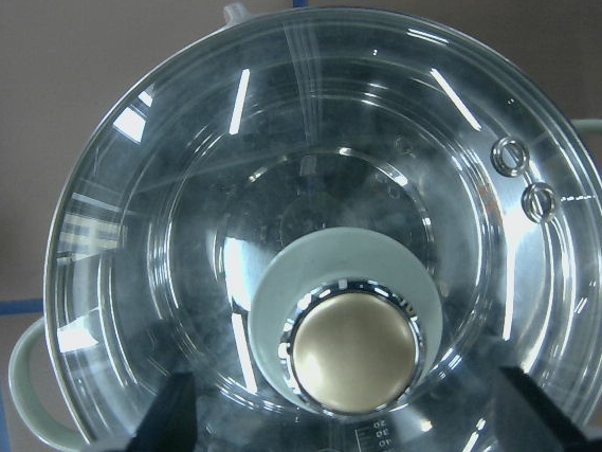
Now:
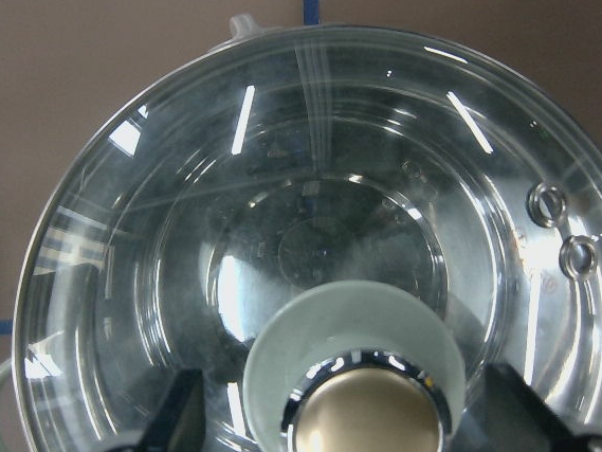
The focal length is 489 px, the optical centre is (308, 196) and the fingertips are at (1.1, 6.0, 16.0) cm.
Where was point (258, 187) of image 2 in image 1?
[257, 163]
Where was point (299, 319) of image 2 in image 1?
[293, 261]
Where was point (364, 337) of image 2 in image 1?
[350, 275]
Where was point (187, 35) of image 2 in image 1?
[184, 25]
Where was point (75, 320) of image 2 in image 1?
[98, 297]
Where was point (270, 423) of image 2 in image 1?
[272, 354]
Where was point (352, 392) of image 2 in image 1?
[339, 312]
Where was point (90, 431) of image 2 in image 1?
[120, 392]
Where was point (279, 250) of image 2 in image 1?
[278, 221]
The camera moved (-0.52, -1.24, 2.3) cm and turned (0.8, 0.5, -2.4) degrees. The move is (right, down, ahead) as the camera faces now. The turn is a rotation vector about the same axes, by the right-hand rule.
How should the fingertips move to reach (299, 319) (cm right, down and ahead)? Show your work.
Match in image 1: (293, 261)
Lens distortion: small
Corrected for the turn = (293, 261) rotated by (-0.8, -0.5, 2.4) degrees = (286, 267)
Shift in y = 267 − 319 = -52 px
Pixels from centre = 267 − 196 = 71 px
Depth = (focal length × move down − pixels from centre × move ahead) ÷ shift = (489 × (-1.24) − 71 × 2.3) ÷ (-52) = (-606.36 − 163.3) ÷ (-52) = -769.66 ÷ (-52) = 14.8 cm
Right of the camera = (x − centre x) × depth ÷ focal length = (299 − 308) × 14.8 ÷ 489 = -0.3 cm
Down from the camera = (y − centre y) × depth ÷ focal length = (319 − 196) × 14.8 ÷ 489 = 3.7 cm
Offset = (right, down, depth) − fingertips = (-0.3, 3.7, 14.8) − (1.1, 6.0, 16.0) = (-1.4, -2.3, -1.2) cm
Would the fingertips close on that exact spot? no
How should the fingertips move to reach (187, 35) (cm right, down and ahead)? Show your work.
Match in image 1: (184, 25)
Lens distortion: small
Corrected for the turn = (184, 25) rotated by (-0.8, -0.5, 2.4) degrees = (187, 27)
Shift in y = 27 − 35 = -8 px, too small to triangulate
Depth by eye ≈ 30.2 cm
Right of the camera = (x − centre x) × depth ÷ focal length = (187 − 308) × 30.2 ÷ 489 = -7.5 cm
Down from the camera = (y − centre y) × depth ÷ focal length = (35 − 196) × 30.2 ÷ 489 = -9.9 cm
Offset = (right, down, depth) − fingertips = (-7.5, -9.9, 30.2) − (1.1, 6.0, 16.0) = (-8.6, -15.9, 14.2) cm
Would the fingertips close on that exact spot? no
